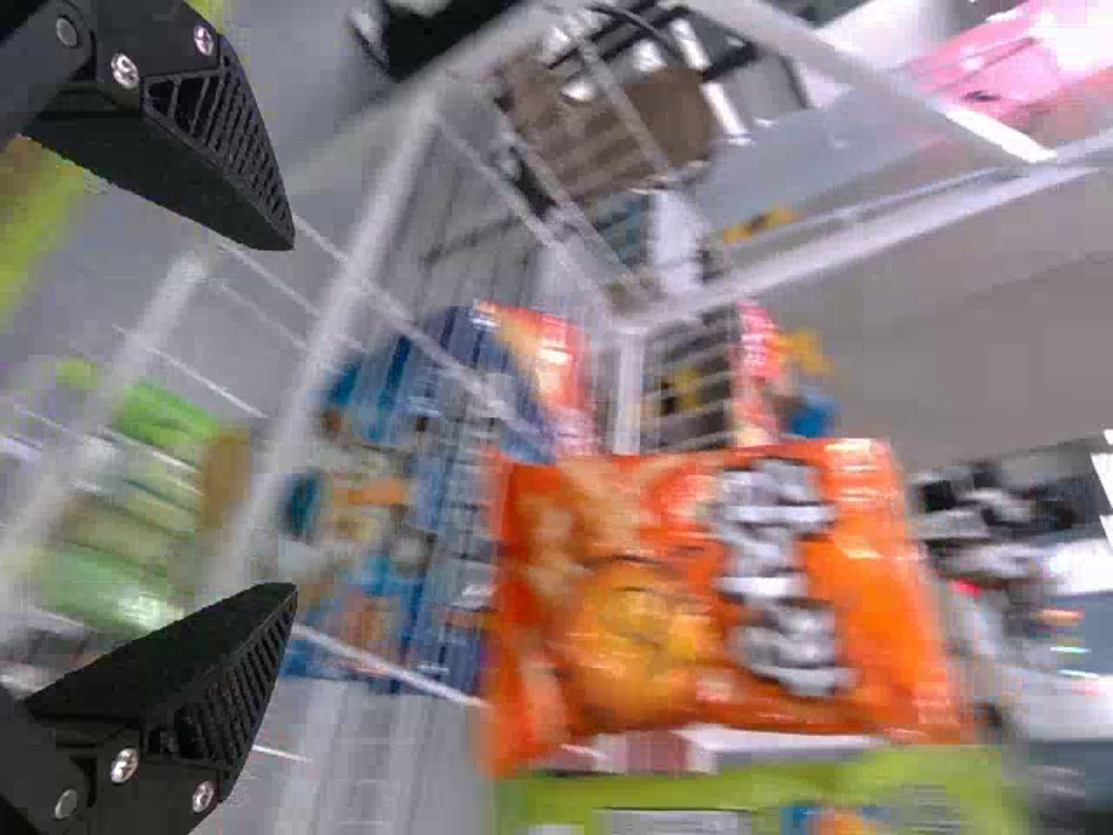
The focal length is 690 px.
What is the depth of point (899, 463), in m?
2.296
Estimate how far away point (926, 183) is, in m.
2.096
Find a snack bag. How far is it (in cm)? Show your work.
Position in the image: (733, 587)
Opposite edges: (497, 620), (925, 588)
Size in pixels = √((925 - 497)² + (620 - 588)²) = 429 px
Physical size ≈ 21.0 cm
Depth = focal length · physical size / size in pixels = 690 · 21.0 / 429 = 33.8 cm
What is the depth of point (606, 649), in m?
0.308
